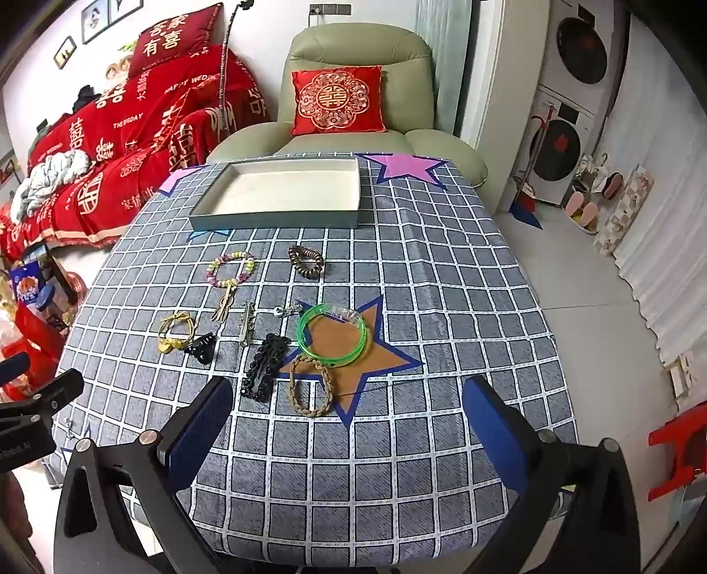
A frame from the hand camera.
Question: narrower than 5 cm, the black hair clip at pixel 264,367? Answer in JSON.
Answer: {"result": true}

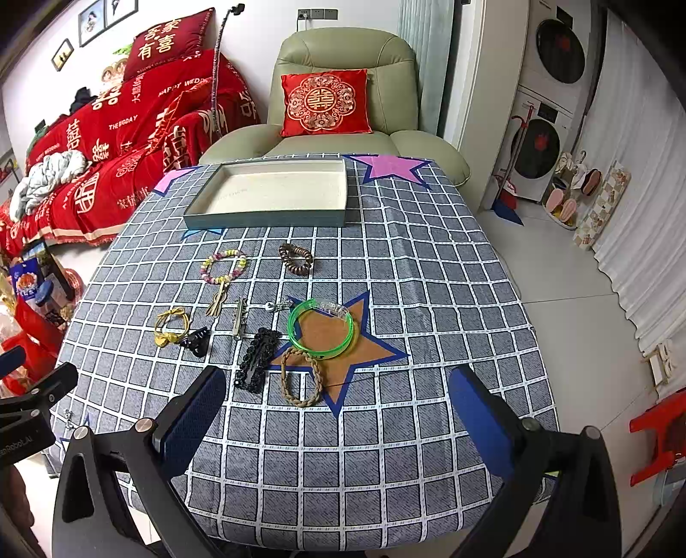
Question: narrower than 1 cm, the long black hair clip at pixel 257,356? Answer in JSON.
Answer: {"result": false}

